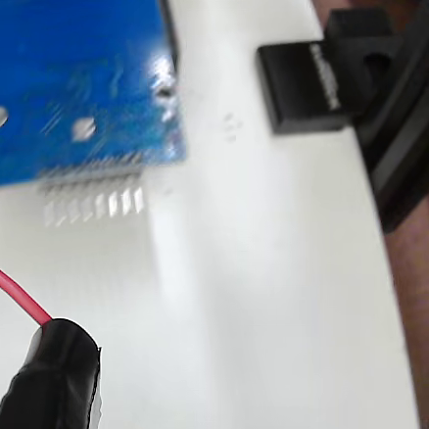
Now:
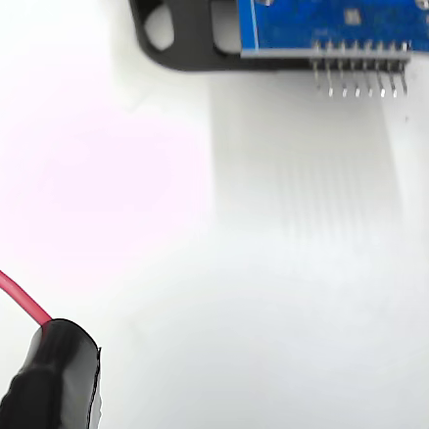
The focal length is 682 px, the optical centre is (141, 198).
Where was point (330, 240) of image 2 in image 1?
[97, 324]
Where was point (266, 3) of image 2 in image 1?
[0, 124]
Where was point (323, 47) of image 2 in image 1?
[50, 175]
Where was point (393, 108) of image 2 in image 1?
[157, 177]
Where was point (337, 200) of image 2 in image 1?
[101, 283]
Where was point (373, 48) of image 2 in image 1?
[102, 165]
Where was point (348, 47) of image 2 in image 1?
[75, 171]
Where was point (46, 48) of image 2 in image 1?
out of view
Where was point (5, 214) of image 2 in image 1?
out of view
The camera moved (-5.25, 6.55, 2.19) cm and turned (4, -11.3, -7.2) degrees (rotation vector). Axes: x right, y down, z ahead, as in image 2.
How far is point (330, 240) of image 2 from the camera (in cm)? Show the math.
Match in image 1: (97, 324)
Lens distortion: too large to triangulate
Depth by eye ≈ 29.5 cm
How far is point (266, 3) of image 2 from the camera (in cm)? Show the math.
Match in image 1: (0, 124)
Lens distortion: too large to triangulate
Depth by eye ≈ 25.9 cm
